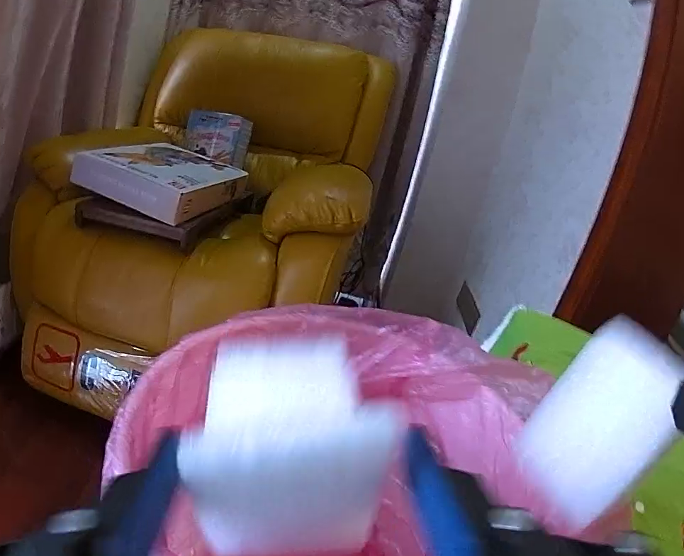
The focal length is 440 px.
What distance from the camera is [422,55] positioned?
1.486m

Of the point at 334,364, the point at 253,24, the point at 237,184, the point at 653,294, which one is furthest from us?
the point at 253,24

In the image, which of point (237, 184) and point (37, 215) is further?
point (237, 184)

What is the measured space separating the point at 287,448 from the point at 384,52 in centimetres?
167.9

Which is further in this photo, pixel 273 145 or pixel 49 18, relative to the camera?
pixel 273 145

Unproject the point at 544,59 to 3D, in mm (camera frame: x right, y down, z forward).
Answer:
(638, -686, 1135)

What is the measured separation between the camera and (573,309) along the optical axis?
0.734m

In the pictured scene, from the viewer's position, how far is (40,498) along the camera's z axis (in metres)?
0.710

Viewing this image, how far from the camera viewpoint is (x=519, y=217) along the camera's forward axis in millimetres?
1150

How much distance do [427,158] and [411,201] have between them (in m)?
0.176

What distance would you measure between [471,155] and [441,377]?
134.5 centimetres

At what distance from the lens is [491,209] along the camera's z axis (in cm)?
143.2

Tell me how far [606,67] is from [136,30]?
56.59 inches

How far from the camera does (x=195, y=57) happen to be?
4.400 feet

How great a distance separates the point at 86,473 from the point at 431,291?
4.363 feet

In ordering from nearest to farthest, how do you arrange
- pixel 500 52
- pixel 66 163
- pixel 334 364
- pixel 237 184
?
pixel 334 364
pixel 66 163
pixel 237 184
pixel 500 52

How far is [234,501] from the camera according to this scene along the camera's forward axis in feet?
0.343

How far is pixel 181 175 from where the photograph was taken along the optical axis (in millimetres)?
913

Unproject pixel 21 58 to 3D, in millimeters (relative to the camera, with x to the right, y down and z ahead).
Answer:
(-822, -626, 828)

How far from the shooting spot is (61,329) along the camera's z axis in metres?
0.882

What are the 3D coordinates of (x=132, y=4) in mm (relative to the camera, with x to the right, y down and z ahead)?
(-631, -904, 1085)

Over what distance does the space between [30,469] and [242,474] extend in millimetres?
1039

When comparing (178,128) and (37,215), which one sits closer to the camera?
(37,215)
